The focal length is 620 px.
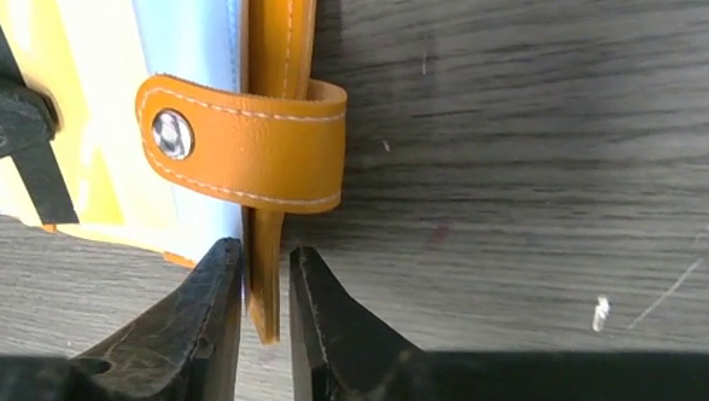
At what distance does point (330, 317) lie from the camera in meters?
0.097

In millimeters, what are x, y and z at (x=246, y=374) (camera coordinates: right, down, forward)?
(-34, 54, 190)

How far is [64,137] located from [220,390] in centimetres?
9.8

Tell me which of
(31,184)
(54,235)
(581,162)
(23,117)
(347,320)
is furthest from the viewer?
(54,235)

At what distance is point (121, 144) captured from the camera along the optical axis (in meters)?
0.151

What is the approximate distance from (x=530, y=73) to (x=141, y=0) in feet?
0.262

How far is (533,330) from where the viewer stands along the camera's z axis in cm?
13.8

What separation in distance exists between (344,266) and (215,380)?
0.073m

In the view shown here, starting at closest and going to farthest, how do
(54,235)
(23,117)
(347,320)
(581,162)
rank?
(347,320)
(581,162)
(23,117)
(54,235)

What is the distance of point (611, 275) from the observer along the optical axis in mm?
125

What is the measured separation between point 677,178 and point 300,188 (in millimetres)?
65

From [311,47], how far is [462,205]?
1.77 inches

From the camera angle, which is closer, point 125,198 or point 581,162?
point 581,162

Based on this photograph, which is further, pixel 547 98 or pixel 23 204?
pixel 23 204

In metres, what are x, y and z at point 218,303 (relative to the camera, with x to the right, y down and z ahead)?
(-0.023, 0.017, 0.102)

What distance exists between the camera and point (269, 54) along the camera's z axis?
0.410 feet

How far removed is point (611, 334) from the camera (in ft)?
0.428

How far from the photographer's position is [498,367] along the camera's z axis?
3.6cm

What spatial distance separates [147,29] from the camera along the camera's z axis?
0.128 m

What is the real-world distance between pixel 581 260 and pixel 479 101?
0.122ft

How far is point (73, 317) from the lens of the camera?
0.223m

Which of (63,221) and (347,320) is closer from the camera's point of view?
(347,320)

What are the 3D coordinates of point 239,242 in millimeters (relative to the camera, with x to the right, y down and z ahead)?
(-28, 10, 144)
